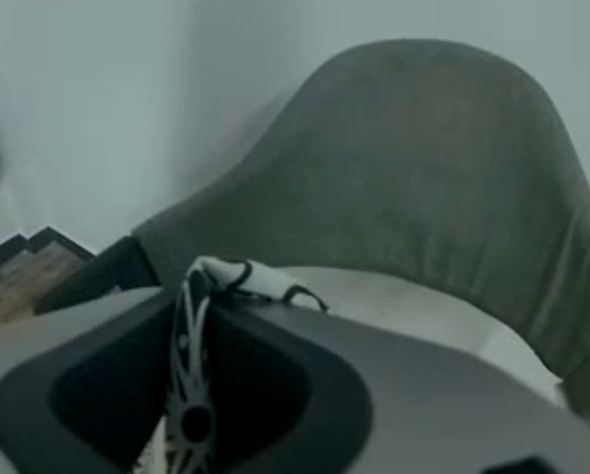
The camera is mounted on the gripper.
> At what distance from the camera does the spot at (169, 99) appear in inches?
19.9
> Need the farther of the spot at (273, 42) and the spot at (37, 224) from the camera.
spot at (37, 224)
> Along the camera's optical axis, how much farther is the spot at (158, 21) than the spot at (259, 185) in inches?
2.5
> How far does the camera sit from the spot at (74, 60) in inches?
20.0
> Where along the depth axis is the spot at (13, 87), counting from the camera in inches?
24.6
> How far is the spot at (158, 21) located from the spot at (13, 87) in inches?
27.1
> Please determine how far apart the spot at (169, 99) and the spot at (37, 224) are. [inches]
35.5
